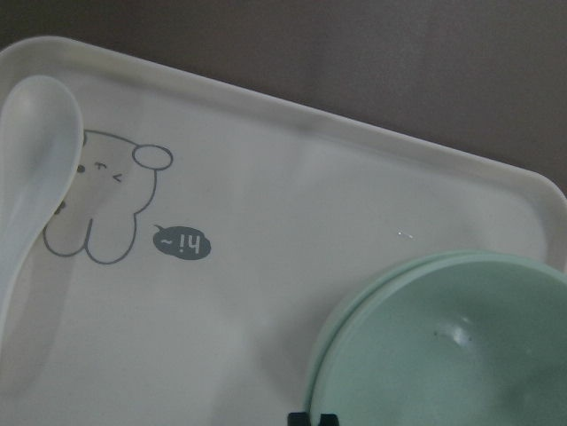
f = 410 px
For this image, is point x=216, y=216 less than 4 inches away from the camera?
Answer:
No
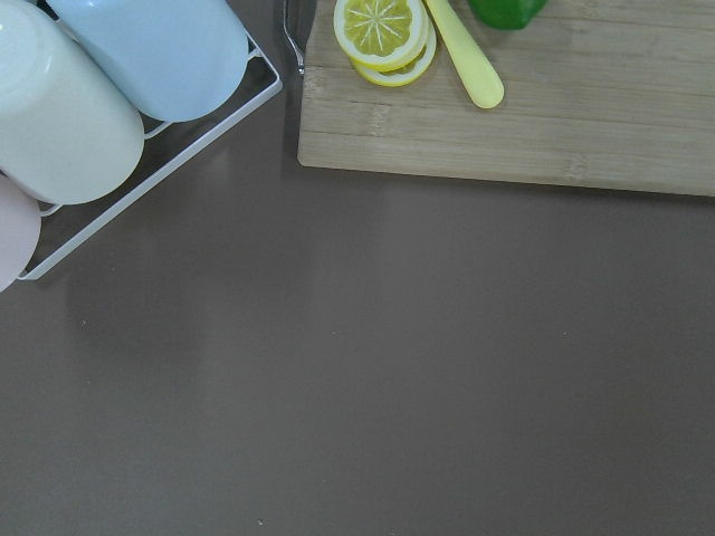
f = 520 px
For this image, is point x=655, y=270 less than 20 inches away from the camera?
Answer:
Yes
